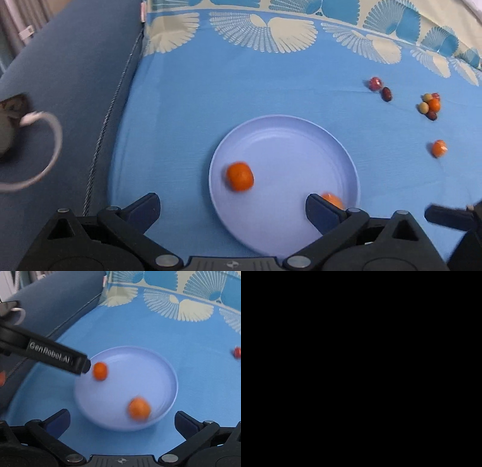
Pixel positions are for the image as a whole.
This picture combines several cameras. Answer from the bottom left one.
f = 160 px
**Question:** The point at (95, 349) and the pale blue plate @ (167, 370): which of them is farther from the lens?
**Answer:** point at (95, 349)

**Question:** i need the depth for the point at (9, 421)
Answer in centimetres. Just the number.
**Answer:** 26.6

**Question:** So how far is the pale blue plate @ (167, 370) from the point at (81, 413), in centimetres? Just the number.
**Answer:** 19.3

